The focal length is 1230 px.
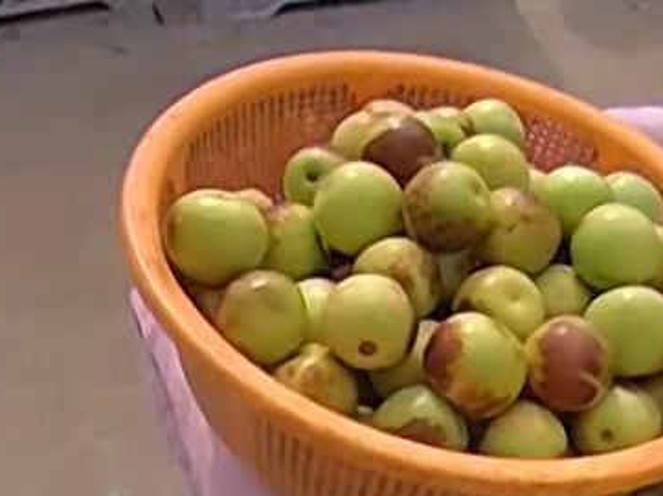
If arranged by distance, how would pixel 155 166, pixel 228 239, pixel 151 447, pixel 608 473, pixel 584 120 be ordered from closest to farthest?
1. pixel 608 473
2. pixel 228 239
3. pixel 155 166
4. pixel 584 120
5. pixel 151 447

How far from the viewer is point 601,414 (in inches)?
17.28

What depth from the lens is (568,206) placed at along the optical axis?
19.72 inches

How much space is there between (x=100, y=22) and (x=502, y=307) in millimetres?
1167

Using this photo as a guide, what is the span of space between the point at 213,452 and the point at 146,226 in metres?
0.135

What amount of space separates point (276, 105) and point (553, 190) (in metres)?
0.139

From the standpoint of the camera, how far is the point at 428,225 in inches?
17.78

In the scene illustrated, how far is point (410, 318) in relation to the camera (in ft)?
1.391

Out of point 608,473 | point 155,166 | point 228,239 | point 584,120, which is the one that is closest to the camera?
point 608,473

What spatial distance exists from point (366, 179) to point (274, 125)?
0.363 feet

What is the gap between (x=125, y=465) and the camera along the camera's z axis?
99.6 cm

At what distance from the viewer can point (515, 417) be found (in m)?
0.426

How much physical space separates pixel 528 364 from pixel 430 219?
6.5cm

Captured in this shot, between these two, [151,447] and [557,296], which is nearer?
[557,296]

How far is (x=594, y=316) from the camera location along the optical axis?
45.4cm

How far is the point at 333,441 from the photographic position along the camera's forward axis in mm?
403

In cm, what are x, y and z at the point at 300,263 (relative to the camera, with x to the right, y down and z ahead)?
(-1.2, 0.6, 49.1)

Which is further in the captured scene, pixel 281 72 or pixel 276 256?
pixel 281 72

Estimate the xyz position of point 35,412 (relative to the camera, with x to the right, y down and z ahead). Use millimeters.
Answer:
(-248, 139, 1065)

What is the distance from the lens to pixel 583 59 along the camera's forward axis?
161.8 cm

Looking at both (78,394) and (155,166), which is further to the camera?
(78,394)

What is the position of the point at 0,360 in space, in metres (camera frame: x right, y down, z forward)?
(-0.289, 0.100, 1.114)
